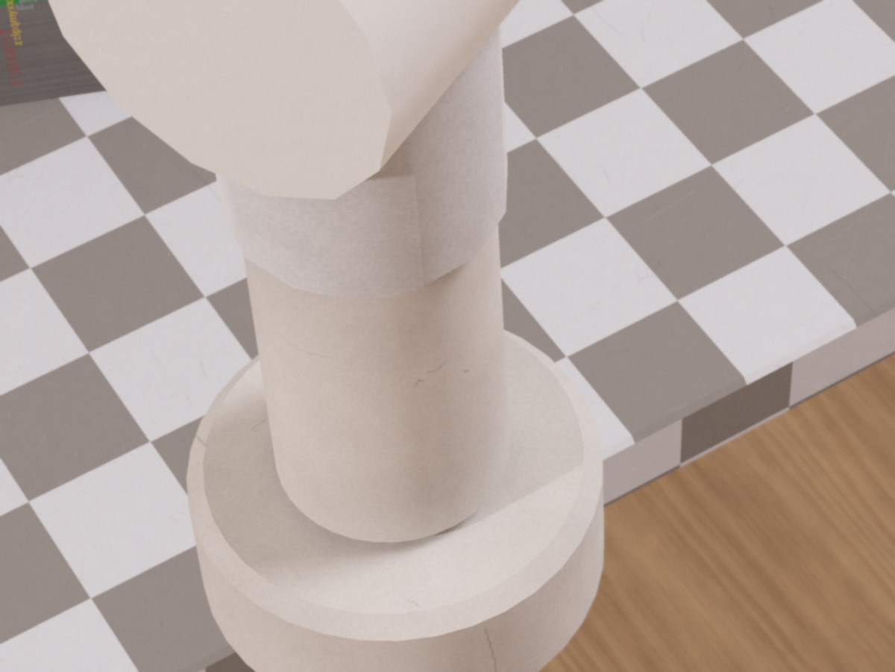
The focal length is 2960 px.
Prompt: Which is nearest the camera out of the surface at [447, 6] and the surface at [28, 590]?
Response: Going with the surface at [447, 6].

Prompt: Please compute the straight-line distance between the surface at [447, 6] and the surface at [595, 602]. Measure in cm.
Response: Roughly 154.9 centimetres.

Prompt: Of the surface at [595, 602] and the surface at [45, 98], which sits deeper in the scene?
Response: The surface at [595, 602] is more distant.

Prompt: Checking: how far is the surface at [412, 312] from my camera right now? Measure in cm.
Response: I'd estimate 52.6 centimetres.

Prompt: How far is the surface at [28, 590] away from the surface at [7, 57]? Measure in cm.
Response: About 20.2 centimetres.

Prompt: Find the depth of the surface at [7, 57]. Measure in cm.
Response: Roughly 99.0 centimetres.

